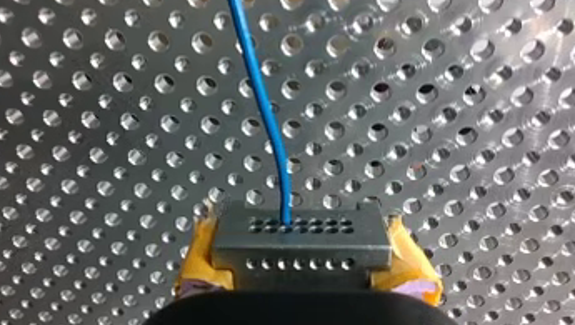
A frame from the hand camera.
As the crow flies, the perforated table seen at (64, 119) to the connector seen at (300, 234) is 7.1 inches.
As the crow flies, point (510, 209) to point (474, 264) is 1.5 inches.
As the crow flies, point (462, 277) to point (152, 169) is 6.9 inches.
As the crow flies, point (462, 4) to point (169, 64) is 5.1 inches.
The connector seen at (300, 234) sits 4.7 inches from the camera.
